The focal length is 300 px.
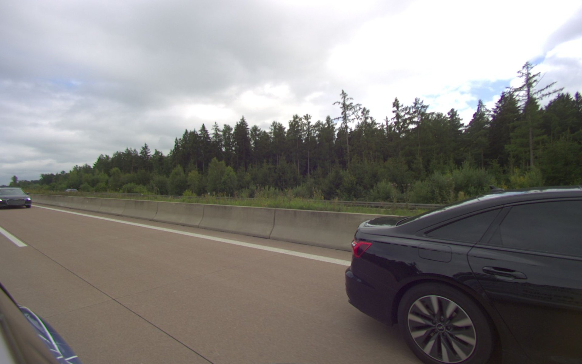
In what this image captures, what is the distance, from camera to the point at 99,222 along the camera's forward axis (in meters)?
13.0

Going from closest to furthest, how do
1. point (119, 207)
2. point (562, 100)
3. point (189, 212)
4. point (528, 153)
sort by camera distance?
1. point (189, 212)
2. point (119, 207)
3. point (528, 153)
4. point (562, 100)

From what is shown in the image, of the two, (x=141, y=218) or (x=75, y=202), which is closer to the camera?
(x=141, y=218)

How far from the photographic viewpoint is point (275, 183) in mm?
62025

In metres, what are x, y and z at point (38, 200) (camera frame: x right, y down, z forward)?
(-23.99, 1.87, 29.29)

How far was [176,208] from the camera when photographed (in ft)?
39.1

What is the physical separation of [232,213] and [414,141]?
76.8m

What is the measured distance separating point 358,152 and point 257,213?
222 ft

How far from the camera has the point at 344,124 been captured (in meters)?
75.2

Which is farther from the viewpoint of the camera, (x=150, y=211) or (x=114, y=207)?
(x=114, y=207)

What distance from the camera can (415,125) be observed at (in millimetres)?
79909

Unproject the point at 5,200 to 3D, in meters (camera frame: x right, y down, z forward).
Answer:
(-22.23, 1.45, 23.88)

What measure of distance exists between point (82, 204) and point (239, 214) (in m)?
16.0

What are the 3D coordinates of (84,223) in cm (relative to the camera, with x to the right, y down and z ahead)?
(-840, 172, 1257)

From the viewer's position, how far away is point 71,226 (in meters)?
11.5

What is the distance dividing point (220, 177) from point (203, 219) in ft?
184

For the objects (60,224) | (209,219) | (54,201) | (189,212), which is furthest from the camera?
(54,201)

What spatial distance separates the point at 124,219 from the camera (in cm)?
1427

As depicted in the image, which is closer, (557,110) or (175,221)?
(175,221)

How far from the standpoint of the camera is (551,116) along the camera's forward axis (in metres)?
69.2

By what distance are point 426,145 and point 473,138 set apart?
13.6 metres

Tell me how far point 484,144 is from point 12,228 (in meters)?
93.4

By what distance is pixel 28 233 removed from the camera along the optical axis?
32.8 ft
